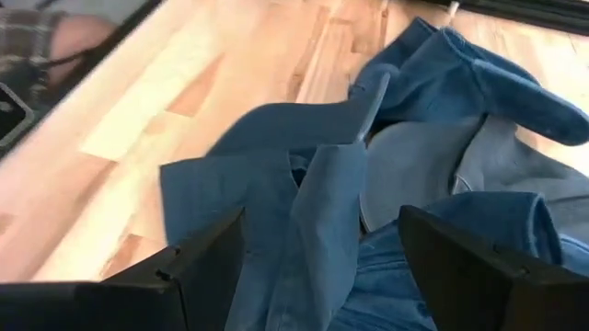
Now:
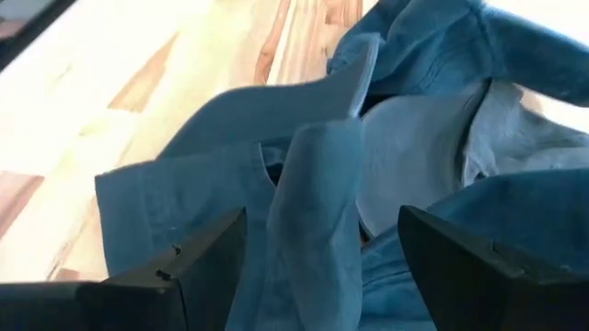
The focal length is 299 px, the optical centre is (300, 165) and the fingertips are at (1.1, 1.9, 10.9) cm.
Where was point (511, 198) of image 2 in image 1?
[474, 209]
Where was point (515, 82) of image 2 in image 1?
[508, 118]
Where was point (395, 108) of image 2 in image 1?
[400, 132]
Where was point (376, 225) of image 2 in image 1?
[374, 222]
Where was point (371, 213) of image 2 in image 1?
[372, 216]
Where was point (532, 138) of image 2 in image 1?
[523, 168]
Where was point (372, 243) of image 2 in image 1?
[368, 236]
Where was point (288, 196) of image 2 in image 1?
[308, 193]
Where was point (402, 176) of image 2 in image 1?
[402, 188]
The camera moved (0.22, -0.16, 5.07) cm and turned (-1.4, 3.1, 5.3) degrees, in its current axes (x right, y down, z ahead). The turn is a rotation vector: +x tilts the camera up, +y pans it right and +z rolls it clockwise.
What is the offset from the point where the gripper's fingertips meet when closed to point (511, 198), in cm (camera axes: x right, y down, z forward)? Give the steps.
Match in image 1: (474, 209)
Lens distortion: small
With the camera's turn undone = (474, 209) rotated by (1.4, -3.1, -5.3) degrees = (455, 185)
Shift in x = 455 - 511 = -56 px
Pixels from centre = 455 - 300 = 155 px
Depth = (focal length × move right - pixels from centre × move ahead) / shift = (299 × 0.22 - 155 × 5.07) / (-56) = (65.78 - 785.85) / (-56) = -720.07 / (-56) = 12.9 cm
Right of the camera = (x - centre x) × depth / focal length = (511 - 300) × 12.9 / 299 = 9.1 cm
Down from the camera = (y - centre y) × depth / focal length = (198 - 165) × 12.9 / 299 = 1.4 cm
From the fingertips = (right, down, depth) - fingertips = (9.1, 1.4, 12.9) - (1.1, 1.9, 10.9) = (8.0, -0.5, 2.0) cm
Between the fingers? no
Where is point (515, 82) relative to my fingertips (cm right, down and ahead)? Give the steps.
Match in image 1: (508, 118)
Lens distortion: small
With the camera's turn undone = (508, 118) rotated by (1.4, -3.1, -5.3) degrees = (480, 95)
Shift in x = 480 - 515 = -35 px
Pixels from centre = 480 - 300 = 180 px
Depth = (focal length × move right - pixels from centre × move ahead) / shift = (299 × 0.22 - 180 × 5.07) / (-35) = (65.78 - 912.6) / (-35) = -846.82 / (-35) = 24.2 cm
Right of the camera ≈ 17.7 cm
Down from the camera ≈ -6.9 cm
From the fingertips = (right, down, depth) - fingertips = (17.7, -6.9, 24.2) - (1.1, 1.9, 10.9) = (16.6, -8.8, 13.3) cm
Between the fingers? no
